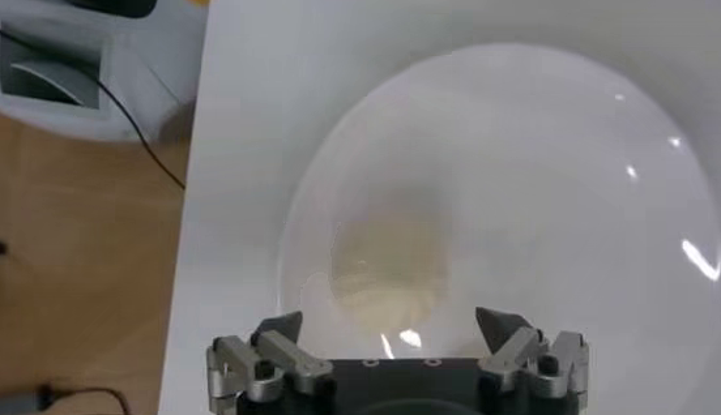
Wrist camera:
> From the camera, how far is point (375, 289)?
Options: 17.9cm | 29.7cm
29.7cm
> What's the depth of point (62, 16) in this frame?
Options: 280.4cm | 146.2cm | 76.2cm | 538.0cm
76.2cm
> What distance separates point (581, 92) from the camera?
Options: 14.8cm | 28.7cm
28.7cm
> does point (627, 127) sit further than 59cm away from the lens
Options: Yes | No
No
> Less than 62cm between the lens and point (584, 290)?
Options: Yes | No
Yes
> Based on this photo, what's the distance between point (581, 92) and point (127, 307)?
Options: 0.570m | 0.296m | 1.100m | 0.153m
1.100m
